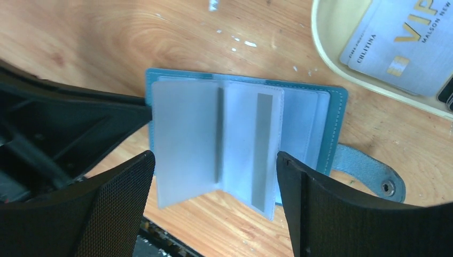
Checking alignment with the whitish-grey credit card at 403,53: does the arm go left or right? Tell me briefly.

I'd say right.

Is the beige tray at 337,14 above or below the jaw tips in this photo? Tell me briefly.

In the photo, the beige tray at 337,14 is above the jaw tips.

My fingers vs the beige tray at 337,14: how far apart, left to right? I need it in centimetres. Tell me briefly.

About 8.1 cm right.

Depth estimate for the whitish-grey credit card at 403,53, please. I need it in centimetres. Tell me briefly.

Close to 14.0 cm.

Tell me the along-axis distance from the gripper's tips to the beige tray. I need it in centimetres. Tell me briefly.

Roughly 7.3 cm.

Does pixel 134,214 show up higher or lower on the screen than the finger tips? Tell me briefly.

In the photo, pixel 134,214 appears lower than the finger tips.

